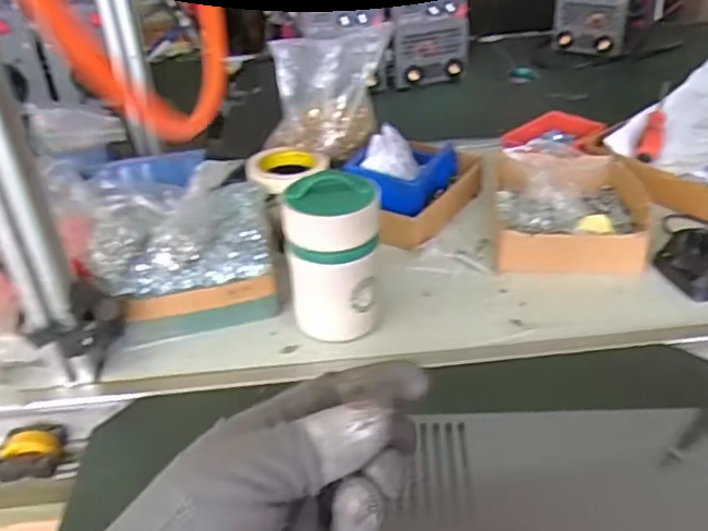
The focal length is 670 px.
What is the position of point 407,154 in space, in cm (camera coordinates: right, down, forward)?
(7.4, -15.2, 91.1)

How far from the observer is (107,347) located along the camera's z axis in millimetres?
697

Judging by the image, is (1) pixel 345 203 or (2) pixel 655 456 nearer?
(2) pixel 655 456

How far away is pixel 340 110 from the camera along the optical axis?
0.941 metres

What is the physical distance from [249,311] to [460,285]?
0.810 feet

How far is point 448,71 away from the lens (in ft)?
4.523

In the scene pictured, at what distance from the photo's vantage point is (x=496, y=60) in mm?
1570

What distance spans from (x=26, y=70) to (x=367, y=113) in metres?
0.735

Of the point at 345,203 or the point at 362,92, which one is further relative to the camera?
the point at 362,92

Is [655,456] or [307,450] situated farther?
[655,456]

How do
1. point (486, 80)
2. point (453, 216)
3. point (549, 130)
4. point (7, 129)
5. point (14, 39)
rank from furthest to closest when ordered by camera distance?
point (486, 80)
point (14, 39)
point (549, 130)
point (453, 216)
point (7, 129)

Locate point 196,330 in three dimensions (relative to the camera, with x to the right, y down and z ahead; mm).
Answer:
(-169, 71, 725)

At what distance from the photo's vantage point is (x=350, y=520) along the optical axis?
224 mm

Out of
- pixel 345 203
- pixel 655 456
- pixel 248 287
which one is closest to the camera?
pixel 655 456

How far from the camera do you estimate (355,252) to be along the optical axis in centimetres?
66.1

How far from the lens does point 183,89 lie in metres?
1.755

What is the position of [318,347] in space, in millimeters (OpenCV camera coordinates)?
(-38, 87, 707)

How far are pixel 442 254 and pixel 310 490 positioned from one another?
635mm

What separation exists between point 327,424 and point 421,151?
2.587 feet

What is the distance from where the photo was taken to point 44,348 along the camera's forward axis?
65.4 cm

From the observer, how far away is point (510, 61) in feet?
5.108

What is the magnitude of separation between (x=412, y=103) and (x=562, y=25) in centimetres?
42.7

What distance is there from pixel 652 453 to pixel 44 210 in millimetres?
510
